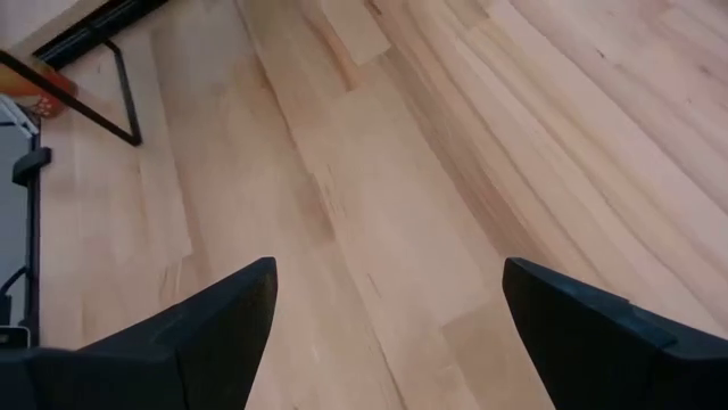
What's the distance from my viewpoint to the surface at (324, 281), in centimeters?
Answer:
31
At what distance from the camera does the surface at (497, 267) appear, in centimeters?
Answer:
28
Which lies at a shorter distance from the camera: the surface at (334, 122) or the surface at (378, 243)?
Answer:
surface at (378, 243)
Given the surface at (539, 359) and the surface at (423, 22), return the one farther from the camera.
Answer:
surface at (423, 22)
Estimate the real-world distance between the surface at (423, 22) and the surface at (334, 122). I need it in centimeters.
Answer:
14
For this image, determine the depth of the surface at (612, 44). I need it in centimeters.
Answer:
32
